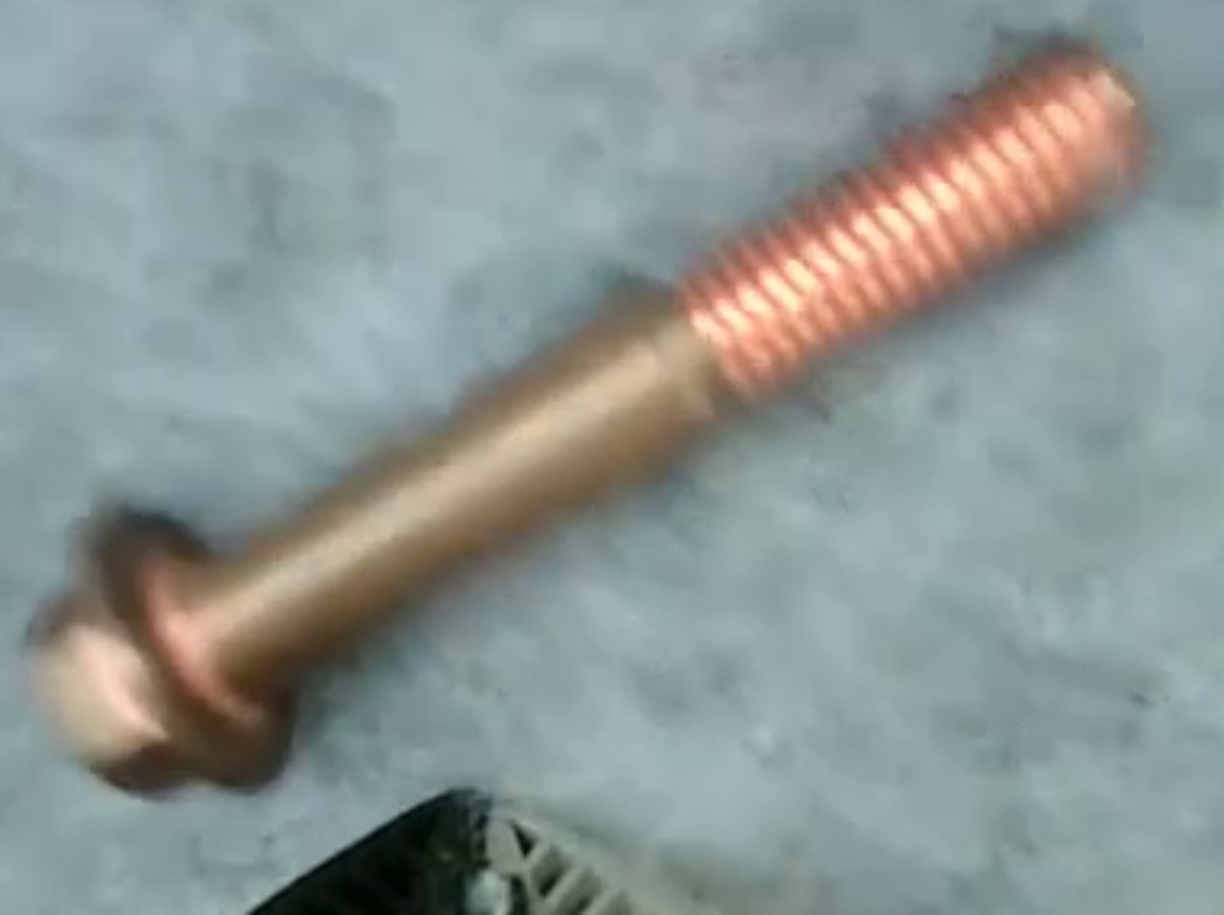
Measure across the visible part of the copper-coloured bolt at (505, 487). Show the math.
Physical size ~ 7.9 cm
Endpoints: (54, 712), (1115, 185)
Apparent size = sqrt((1115 - 54)**2 + (712 - 185)**2) = 1185 px
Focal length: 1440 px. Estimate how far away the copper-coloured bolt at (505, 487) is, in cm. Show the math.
Distance = focal length * physical size / apparent size = 1440 * 7.9 / 1185 = 9.6 cm
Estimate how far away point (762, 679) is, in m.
0.11
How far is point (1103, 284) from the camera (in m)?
0.10
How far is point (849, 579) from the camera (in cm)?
10.8
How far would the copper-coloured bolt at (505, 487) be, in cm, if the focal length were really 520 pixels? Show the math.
Distance = focal length * physical size / apparent size = 520 * 7.9 / 1185 = 3.5 cm
